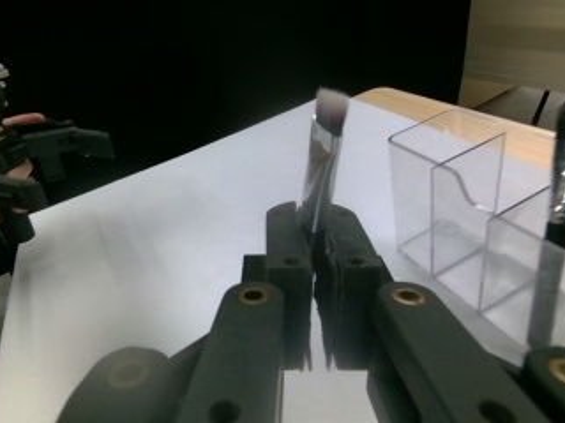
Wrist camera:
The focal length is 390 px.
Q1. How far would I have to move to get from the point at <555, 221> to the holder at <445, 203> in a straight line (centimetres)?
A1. 5.6 centimetres

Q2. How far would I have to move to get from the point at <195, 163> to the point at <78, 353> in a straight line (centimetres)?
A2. 30.2 centimetres

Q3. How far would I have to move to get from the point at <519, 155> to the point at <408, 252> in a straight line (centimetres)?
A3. 10.2 centimetres

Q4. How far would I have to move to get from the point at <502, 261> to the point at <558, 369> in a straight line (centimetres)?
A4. 17.2 centimetres

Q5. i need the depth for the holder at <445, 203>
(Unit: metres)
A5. 0.232 metres

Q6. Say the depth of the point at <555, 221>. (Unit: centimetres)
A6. 21.1 centimetres

